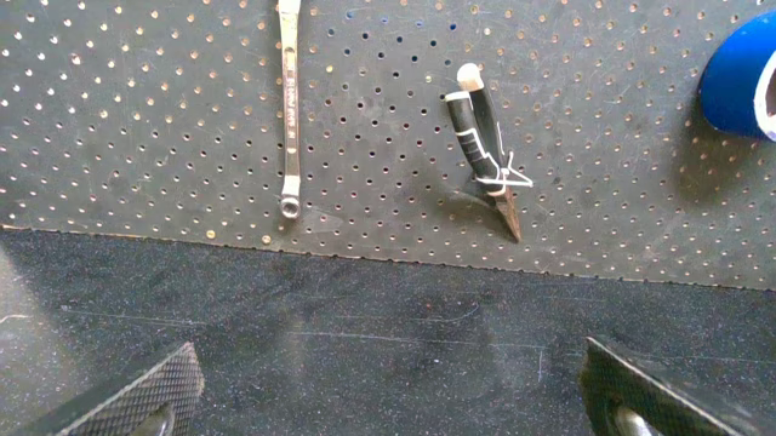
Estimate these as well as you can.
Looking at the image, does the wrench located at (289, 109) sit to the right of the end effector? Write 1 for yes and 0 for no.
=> 0
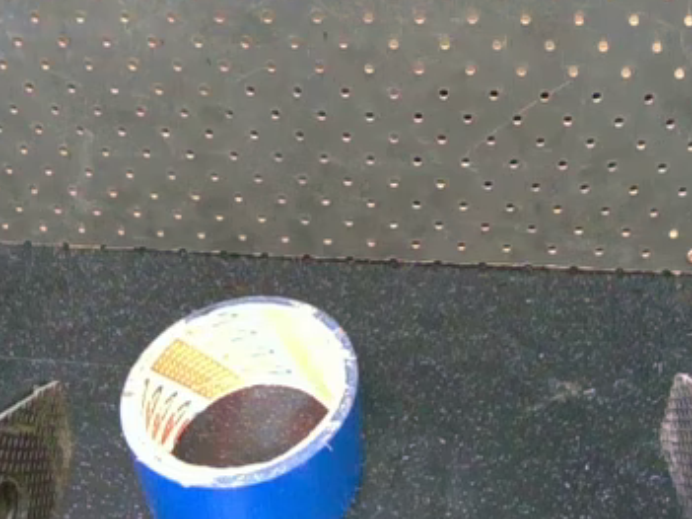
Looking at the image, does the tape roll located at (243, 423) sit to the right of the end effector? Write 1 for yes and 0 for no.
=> 0
